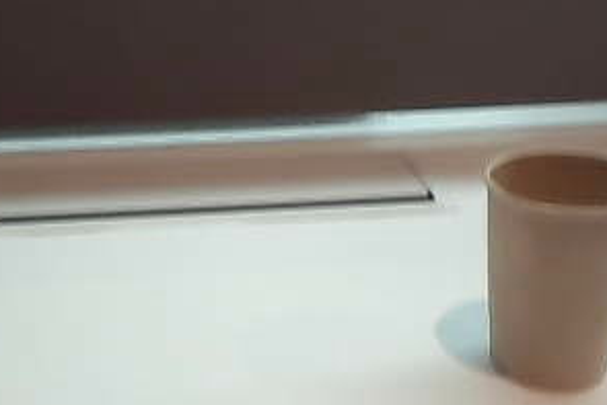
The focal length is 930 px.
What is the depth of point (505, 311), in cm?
42.0
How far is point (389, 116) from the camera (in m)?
0.780
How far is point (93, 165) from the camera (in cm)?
68.8
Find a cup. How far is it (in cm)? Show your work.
Pixel: (558, 323)
Edges: (575, 153), (575, 389)
Span in the image = 389 - 153 = 236 px
Physical span ≈ 10.9 cm
Depth = focal length * physical span / span in the image = 930 * 10.9 / 236 = 43.0 cm
